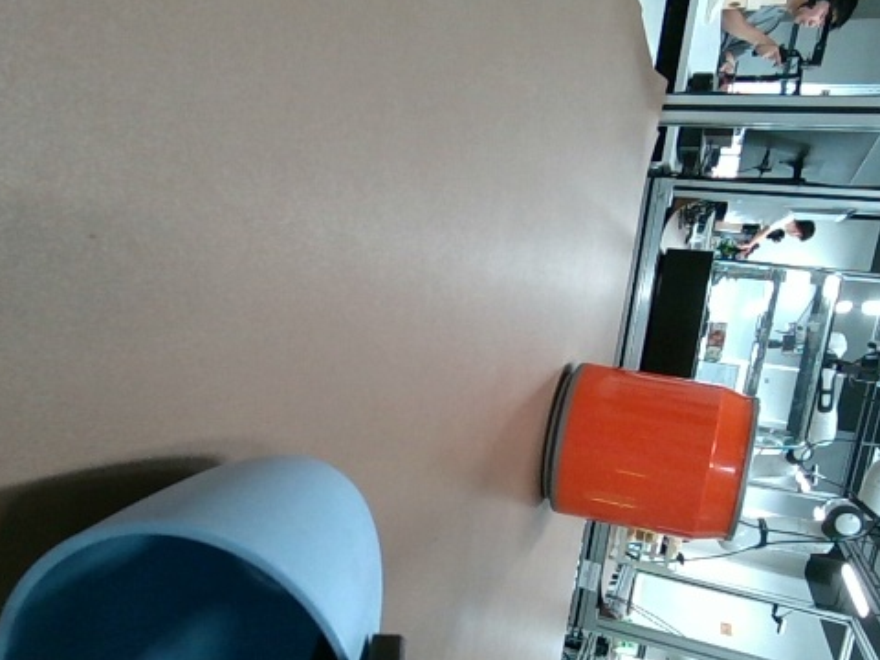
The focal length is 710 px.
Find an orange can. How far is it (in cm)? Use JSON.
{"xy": [648, 451], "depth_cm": 73.7}
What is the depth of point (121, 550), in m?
0.177
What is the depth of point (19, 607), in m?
0.134
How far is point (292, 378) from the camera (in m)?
0.267
